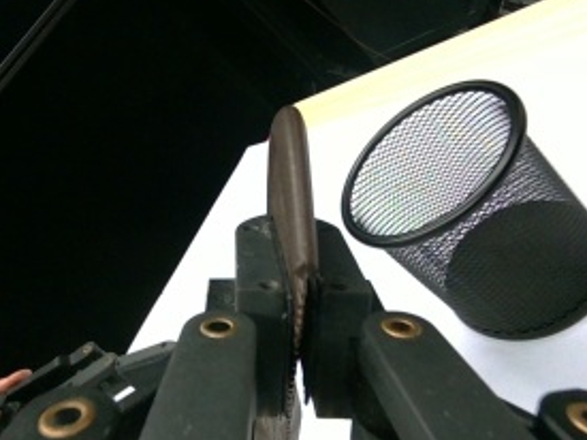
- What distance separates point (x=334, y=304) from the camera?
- 7.8 cm.
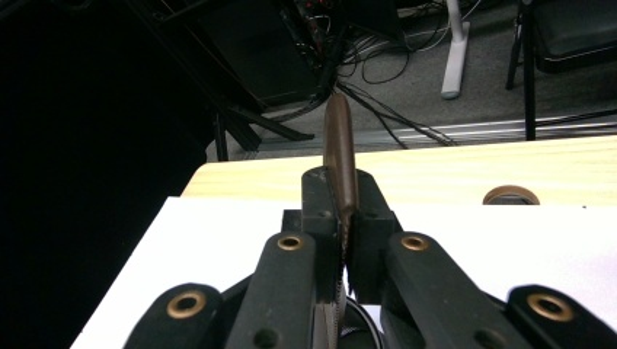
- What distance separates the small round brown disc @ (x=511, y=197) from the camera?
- 32.5 cm.
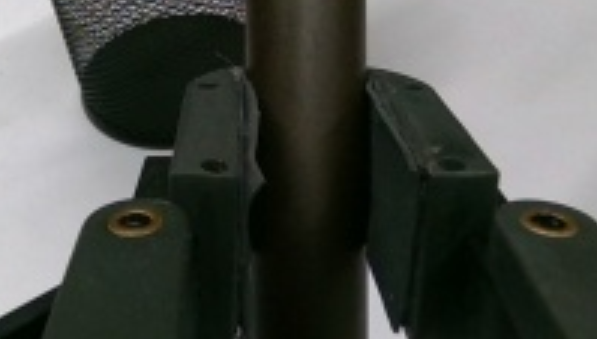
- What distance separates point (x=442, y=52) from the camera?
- 28.2 cm.
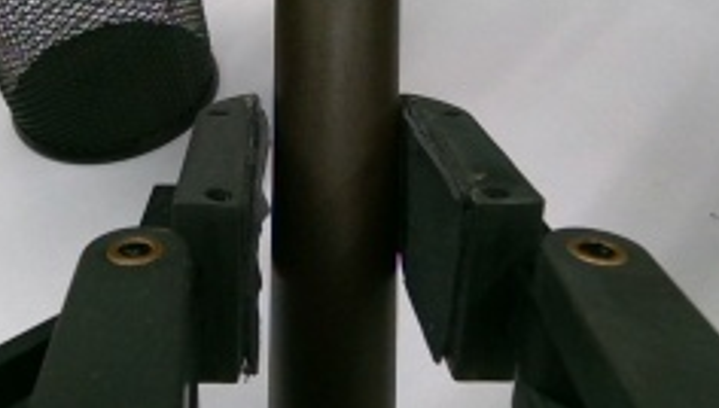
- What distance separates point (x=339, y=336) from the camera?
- 9.1 cm.
